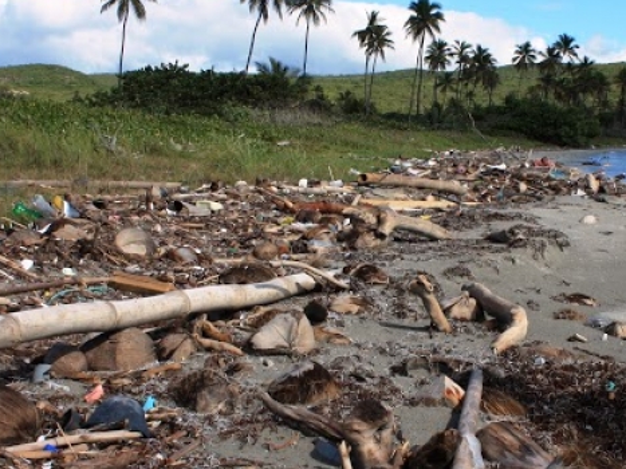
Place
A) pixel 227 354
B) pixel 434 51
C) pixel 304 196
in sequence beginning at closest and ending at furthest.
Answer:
pixel 227 354
pixel 304 196
pixel 434 51

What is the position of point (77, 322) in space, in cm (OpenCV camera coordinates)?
(-108, 40, 414)

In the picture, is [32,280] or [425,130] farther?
[425,130]

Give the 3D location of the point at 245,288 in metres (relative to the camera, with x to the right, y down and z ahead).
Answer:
(-0.39, 0.32, 5.19)

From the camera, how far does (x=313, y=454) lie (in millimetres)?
3336

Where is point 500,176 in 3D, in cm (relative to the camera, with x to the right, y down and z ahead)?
(400, -125, 1808)

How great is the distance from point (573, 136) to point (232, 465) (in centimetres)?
5766

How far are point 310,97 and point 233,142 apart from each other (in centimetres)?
3773

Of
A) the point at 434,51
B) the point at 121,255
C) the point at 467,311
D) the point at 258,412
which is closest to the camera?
the point at 258,412

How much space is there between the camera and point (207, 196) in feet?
35.6

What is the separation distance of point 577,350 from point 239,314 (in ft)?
6.59

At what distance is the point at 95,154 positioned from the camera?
14.4 m

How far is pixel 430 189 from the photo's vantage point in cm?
1449

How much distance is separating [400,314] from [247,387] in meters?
1.76

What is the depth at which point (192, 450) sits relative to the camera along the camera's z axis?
3354mm

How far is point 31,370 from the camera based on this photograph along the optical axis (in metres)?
4.24

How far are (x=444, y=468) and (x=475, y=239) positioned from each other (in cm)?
621

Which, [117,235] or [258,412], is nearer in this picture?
[258,412]

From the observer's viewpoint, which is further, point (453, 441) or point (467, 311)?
point (467, 311)

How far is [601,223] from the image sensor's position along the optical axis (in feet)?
38.6

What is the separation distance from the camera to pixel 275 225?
930 cm

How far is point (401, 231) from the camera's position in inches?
358

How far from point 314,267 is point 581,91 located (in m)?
76.4
